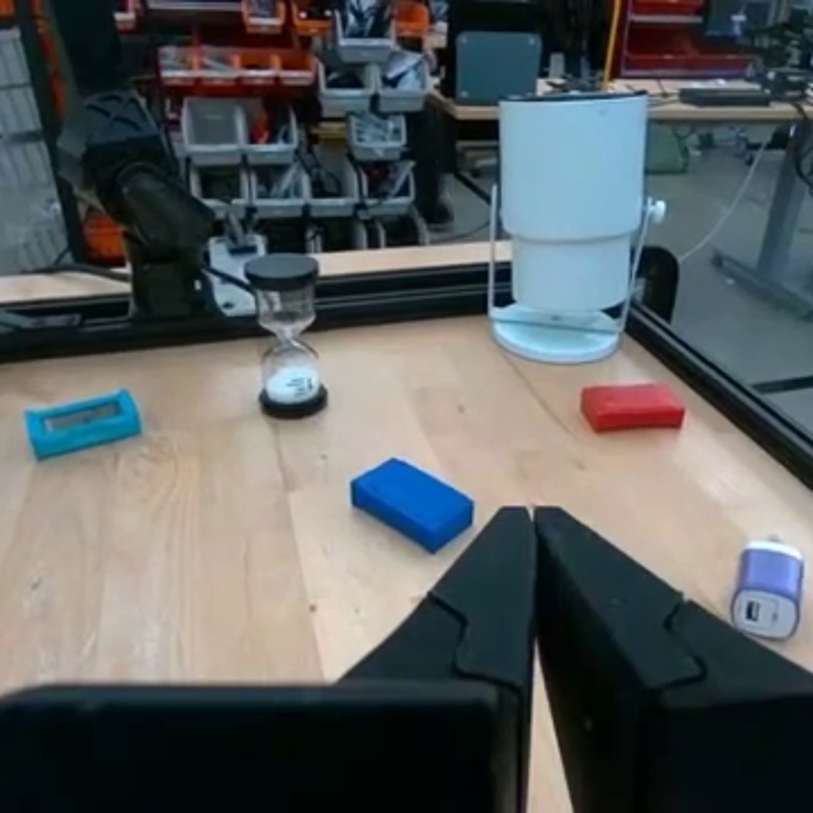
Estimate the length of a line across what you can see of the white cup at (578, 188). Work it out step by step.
Physical size ≈ 19.3 cm
Edges: (571, 361), (583, 92)
Apparent size = √((583 - 571)² + (361 - 92)²) = 269 px
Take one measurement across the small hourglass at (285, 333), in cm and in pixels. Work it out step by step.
Physical size ≈ 10.9 cm
Edges: (279, 253), (292, 419)
Apparent size = √((292 - 279)² + (419 - 253)²) = 167 px
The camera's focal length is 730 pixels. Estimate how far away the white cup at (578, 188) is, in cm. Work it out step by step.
Distance = focal length × physical size / apparent size = 730 × 19.3 / 269 = 52.4 cm
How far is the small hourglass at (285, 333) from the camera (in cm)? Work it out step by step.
Distance = focal length × physical size / apparent size = 730 × 10.9 / 167 = 47.6 cm
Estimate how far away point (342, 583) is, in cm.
36.1
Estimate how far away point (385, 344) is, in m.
0.589
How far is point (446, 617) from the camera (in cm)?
6.9
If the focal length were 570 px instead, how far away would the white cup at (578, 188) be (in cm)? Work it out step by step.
Distance = focal length × physical size / apparent size = 570 × 19.3 / 269 = 40.9 cm
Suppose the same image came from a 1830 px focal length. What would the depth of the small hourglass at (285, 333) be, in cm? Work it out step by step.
Distance = focal length × physical size / apparent size = 1830 × 10.9 / 167 = 119.4 cm
